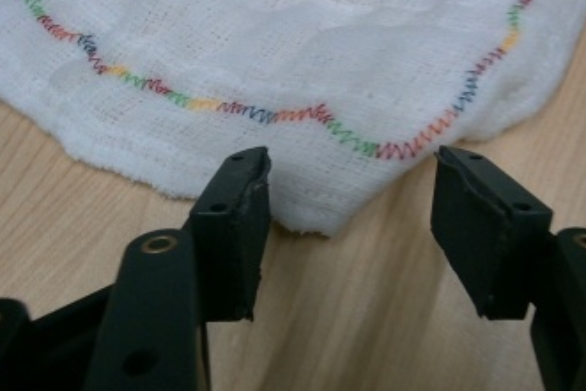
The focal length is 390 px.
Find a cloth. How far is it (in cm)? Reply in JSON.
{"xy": [172, 69], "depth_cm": 13.2}
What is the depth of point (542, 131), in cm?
12.4
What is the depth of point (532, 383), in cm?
9.6
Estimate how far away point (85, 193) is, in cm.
11.5
